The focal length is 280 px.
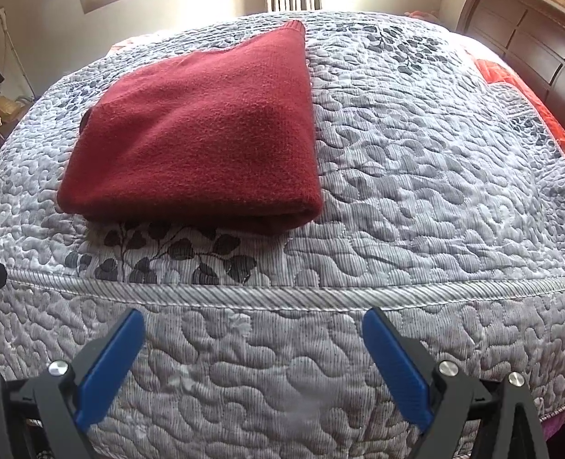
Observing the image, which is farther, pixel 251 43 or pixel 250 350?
pixel 251 43

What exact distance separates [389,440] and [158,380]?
176mm

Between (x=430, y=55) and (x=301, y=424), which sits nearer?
(x=301, y=424)

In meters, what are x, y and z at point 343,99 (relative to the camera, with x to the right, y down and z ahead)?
(0.076, -0.156, 0.306)

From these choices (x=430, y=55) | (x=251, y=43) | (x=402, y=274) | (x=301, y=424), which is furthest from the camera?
(x=430, y=55)

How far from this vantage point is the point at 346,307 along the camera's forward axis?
0.192 meters

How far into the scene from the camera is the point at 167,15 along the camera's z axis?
1.436 meters

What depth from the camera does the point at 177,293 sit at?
0.193m

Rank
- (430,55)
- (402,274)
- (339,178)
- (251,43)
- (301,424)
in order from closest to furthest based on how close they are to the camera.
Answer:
(301,424) → (402,274) → (339,178) → (251,43) → (430,55)

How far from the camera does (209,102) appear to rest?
21.7 centimetres

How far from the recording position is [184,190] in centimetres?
19.2

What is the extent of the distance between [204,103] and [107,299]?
18.6 cm

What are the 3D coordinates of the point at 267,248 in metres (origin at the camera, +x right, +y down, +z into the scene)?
(-0.012, 0.015, 0.213)

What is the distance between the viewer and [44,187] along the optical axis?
0.254 meters

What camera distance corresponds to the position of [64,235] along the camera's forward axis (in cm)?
22.2

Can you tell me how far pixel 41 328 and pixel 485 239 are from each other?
42.0cm

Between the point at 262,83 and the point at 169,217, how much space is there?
13.8 centimetres

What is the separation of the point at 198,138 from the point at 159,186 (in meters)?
0.047

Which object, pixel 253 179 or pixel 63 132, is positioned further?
pixel 63 132

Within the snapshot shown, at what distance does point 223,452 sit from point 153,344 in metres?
0.097

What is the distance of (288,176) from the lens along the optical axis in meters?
0.186

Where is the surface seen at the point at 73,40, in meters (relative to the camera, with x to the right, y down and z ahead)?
(-1.619, -1.564, 1.382)

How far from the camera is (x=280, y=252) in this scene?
0.212 metres
